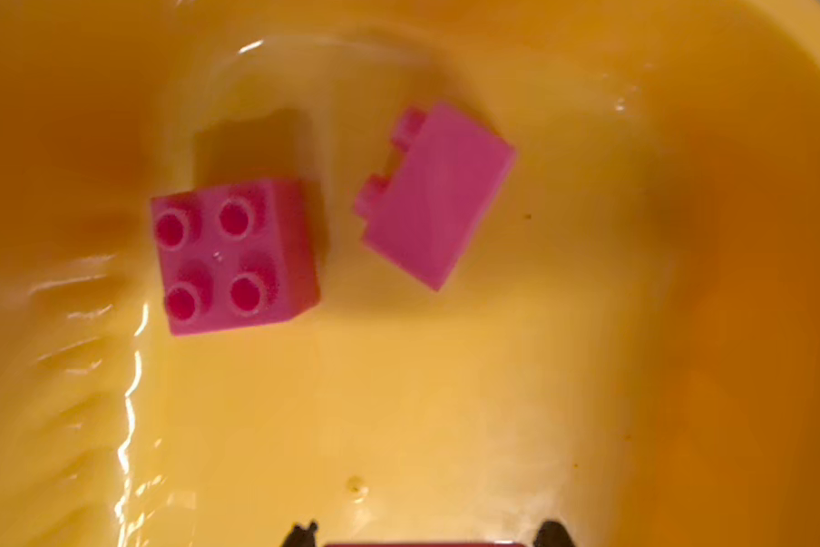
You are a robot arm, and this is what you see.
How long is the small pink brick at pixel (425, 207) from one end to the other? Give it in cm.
3.1cm

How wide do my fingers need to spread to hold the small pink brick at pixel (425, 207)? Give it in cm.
1.9cm

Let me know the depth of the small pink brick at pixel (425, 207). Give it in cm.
12.3cm

